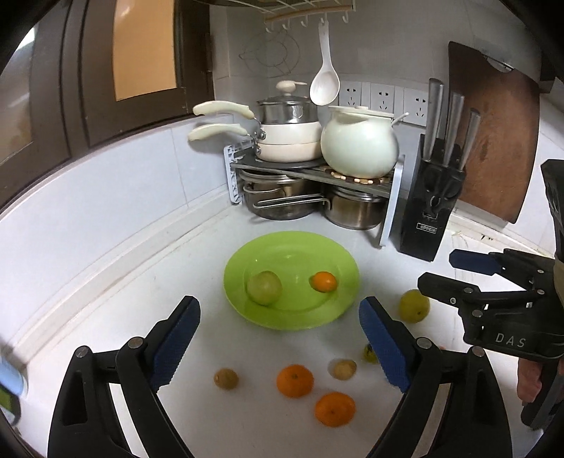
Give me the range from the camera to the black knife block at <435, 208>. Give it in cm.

It's 31.6cm away.

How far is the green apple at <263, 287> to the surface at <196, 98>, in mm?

Around 504mm, point to point.

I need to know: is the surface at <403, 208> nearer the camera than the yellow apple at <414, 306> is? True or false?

false

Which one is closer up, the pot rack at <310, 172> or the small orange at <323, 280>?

The small orange is nearer.

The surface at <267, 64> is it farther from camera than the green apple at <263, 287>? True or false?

true

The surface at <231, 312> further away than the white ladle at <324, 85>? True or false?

false

